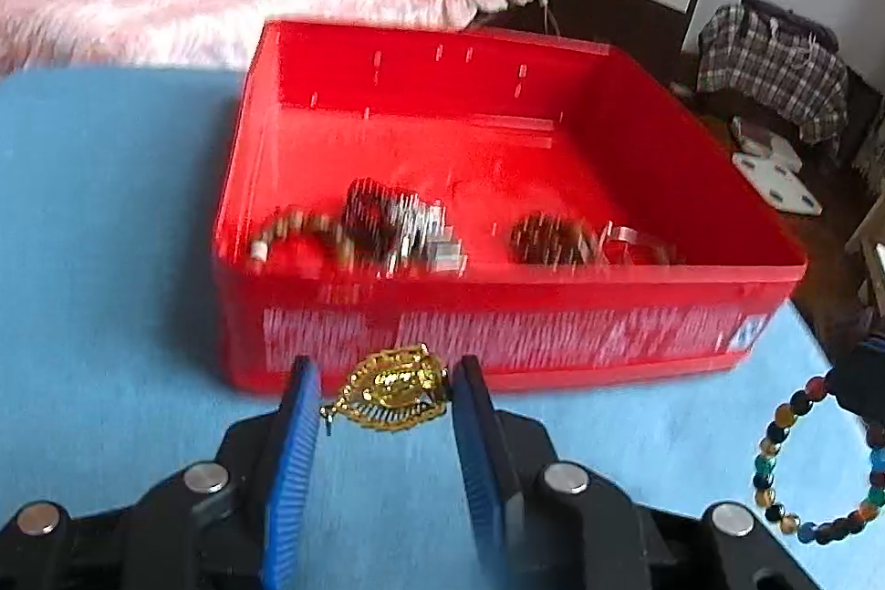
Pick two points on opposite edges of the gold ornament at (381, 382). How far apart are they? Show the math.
True size ≈ 1.8 cm
Opposite edges: (377, 352), (390, 432)
Apparent size = sqrt((390 - 377)^2 + (432 - 352)^2) = 81 px
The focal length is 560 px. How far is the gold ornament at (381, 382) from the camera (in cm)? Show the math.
Distance = focal length * true size / apparent size = 560 * 1.8 / 81 = 12.4 cm
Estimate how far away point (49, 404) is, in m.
0.179
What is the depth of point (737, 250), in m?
0.241
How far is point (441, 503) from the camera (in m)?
0.176
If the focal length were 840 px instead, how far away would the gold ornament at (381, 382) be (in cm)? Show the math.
Distance = focal length * true size / apparent size = 840 * 1.8 / 81 = 18.7 cm
